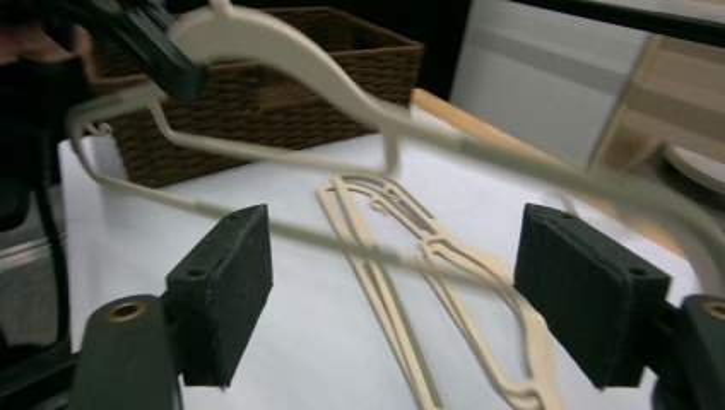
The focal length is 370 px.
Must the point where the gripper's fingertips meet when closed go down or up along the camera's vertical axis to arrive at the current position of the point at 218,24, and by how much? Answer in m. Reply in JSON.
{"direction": "up", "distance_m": 0.088}

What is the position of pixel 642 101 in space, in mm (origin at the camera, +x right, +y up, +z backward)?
(949, 349, -1249)

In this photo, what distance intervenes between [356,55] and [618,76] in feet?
3.967

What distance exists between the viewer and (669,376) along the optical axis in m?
0.066

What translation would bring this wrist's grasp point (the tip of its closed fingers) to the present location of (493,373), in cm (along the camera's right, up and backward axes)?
(8.2, -11.1, -14.4)

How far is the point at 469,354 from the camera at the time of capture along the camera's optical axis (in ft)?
0.890

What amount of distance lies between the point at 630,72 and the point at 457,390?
1.393m

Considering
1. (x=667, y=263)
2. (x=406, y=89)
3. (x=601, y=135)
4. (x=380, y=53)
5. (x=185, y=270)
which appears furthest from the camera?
(x=601, y=135)

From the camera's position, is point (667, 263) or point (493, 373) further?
point (667, 263)

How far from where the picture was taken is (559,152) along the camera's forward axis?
1.506 m

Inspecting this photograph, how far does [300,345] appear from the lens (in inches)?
10.64

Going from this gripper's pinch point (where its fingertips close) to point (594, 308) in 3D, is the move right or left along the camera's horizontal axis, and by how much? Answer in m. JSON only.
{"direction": "right", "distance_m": 0.039}

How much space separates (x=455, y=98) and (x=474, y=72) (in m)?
0.166

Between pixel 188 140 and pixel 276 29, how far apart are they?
0.902 feet

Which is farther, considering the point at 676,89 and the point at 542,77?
the point at 542,77

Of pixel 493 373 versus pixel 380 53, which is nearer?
pixel 493 373

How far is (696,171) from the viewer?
4.914ft

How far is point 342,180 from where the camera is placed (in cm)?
43.8

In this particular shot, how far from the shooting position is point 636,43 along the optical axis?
1.175 metres

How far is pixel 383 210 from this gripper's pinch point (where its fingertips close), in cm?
28.9

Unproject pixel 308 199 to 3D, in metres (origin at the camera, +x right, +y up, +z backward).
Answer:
(-0.059, 0.006, -0.412)

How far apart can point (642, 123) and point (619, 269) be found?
5.047 feet

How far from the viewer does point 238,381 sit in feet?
0.811

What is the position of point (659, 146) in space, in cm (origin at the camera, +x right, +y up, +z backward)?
(140.4, 27.7, -174.1)

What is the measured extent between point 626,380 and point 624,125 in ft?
5.119

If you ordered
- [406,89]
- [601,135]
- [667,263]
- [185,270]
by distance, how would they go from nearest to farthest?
[185,270]
[667,263]
[406,89]
[601,135]

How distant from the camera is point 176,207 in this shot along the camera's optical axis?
1.242 feet
